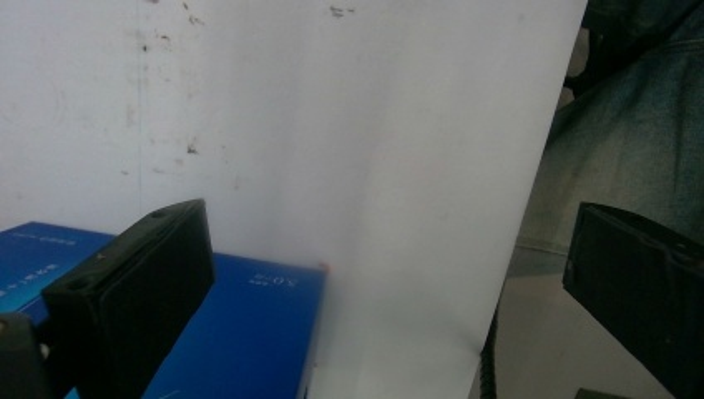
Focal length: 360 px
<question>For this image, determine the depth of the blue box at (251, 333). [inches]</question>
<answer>8.2 inches</answer>
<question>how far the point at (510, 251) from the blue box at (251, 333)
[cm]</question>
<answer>19.8 centimetres</answer>
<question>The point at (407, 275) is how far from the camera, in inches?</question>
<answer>11.3 inches</answer>
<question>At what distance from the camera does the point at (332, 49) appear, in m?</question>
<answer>0.245 metres</answer>
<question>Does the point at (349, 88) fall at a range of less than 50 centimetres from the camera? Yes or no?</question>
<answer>yes</answer>
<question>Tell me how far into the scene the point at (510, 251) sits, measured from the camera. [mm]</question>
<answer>280 millimetres</answer>
